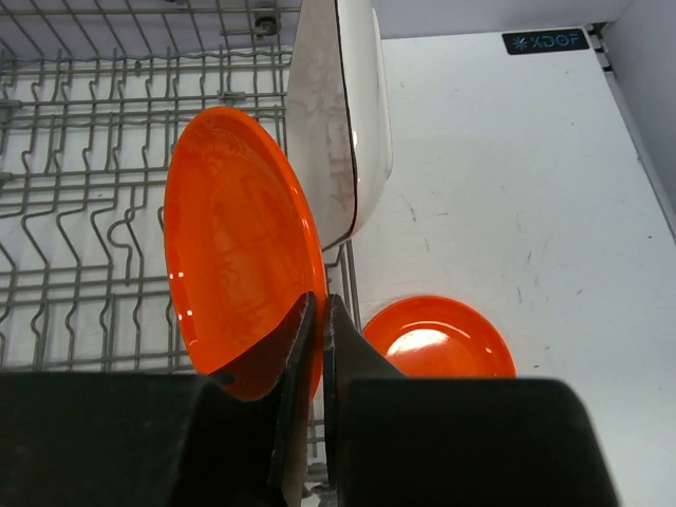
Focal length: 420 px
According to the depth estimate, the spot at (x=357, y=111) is 17.1 centimetres from the camera.
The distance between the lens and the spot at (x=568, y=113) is 48.2 centimetres.
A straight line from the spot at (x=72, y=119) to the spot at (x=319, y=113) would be 33.5 centimetres long.
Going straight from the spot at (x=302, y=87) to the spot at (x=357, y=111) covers 13.7 centimetres.
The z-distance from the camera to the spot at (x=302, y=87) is 29.0 centimetres.
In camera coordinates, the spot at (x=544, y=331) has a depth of 40.2 centimetres.
